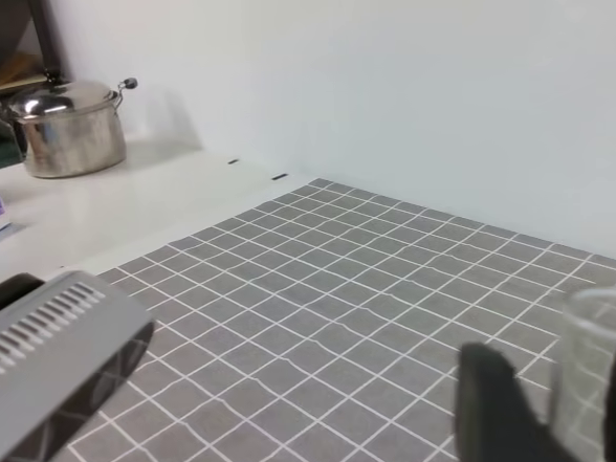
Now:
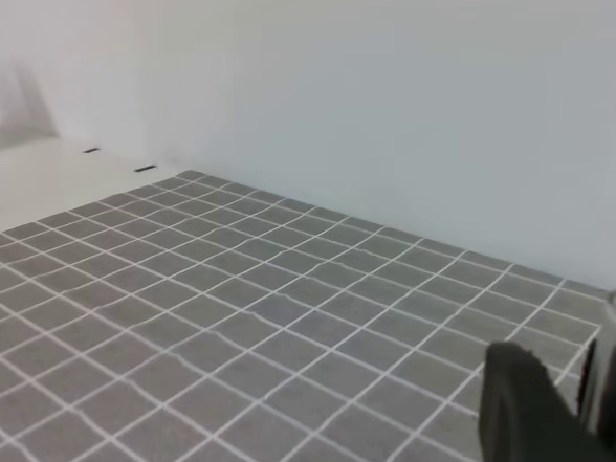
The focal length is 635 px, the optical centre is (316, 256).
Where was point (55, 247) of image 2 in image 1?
[233, 246]
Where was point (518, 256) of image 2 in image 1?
[596, 247]
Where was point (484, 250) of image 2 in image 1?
[568, 243]
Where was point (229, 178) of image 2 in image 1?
[352, 185]
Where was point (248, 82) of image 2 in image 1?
[370, 109]
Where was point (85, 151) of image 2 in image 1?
[229, 162]
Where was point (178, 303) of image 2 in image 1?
[334, 287]
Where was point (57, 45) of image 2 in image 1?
[204, 77]
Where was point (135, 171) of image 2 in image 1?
[273, 179]
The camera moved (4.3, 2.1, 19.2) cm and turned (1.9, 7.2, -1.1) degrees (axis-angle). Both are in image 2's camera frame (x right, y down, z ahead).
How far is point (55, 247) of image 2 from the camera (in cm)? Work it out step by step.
Same point in image 1: (233, 246)
Lens distortion: small
Without the rotation = (233, 246) rotated by (-1.9, -7.2, 1.1) degrees = (150, 265)
Parallax in x = 150 − 55 = 95 px
Pixels from centre = 150 − 316 = -166 px
Depth = (focal length × move right − pixels from centre × move ahead) ÷ parallax = (635 × 4.3 − (-166) × 19.2) ÷ 95 = (2730.5 − (-3187.2)) ÷ 95 = 5917.7 ÷ 95 = 62.3 cm
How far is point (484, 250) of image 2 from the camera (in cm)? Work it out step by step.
Same point in image 1: (568, 243)
Lens distortion: small
Without the rotation = (568, 243) rotated by (-1.9, -7.2, 1.1) degrees = (480, 268)
Parallax in y = 268 − 250 = 18 px
Pixels from centre = 268 − 256 = 12 px
Depth = (focal length × move down − pixels from centre × move ahead) ÷ parallax = (635 × 2.1 − 12 × 19.2) ÷ 18 = (1333.5 − 230.4) ÷ 18 = 1103.1 ÷ 18 = 61.3 cm
